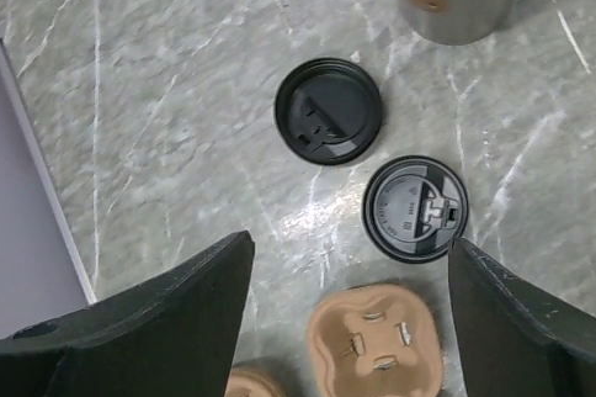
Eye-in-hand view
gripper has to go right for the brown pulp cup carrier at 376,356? Yep
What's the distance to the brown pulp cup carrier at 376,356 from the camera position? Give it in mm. 427
